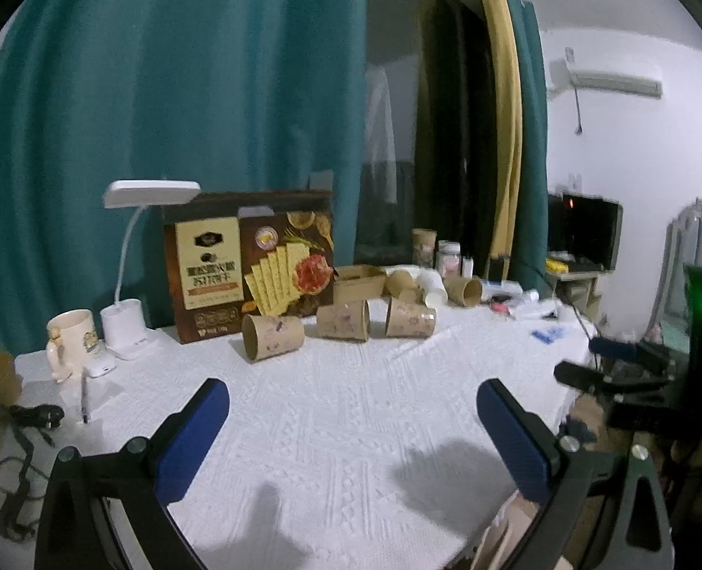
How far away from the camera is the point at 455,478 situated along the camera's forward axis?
232 mm

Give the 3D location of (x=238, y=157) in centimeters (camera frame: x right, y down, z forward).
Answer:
(-23.7, -27.1, 55.0)

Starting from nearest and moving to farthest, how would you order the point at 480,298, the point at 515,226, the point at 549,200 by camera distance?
the point at 480,298, the point at 515,226, the point at 549,200

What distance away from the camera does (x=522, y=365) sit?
0.421m

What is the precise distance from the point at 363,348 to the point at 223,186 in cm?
42.8

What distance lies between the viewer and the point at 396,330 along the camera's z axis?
506 mm

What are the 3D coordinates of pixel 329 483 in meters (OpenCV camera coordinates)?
(-0.020, 0.185, 0.230)

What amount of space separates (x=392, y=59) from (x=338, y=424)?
1.832m

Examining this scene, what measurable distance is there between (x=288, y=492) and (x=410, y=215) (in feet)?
4.697

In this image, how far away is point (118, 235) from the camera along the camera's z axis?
1.433 feet

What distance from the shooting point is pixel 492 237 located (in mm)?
1147

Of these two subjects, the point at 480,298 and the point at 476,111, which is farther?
the point at 476,111

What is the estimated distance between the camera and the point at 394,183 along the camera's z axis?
1528 mm

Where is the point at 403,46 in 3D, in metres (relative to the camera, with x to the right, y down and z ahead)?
(0.301, -1.392, 1.278)

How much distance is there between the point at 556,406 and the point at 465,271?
497mm

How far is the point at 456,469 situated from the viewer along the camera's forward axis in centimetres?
24.2

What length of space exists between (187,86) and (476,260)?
1.275m

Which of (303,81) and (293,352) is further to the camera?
(303,81)

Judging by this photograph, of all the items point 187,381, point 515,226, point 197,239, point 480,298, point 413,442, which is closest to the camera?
point 413,442

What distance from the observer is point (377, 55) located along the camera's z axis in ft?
4.574

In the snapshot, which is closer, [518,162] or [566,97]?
[518,162]

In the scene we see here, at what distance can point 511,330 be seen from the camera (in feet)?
1.781
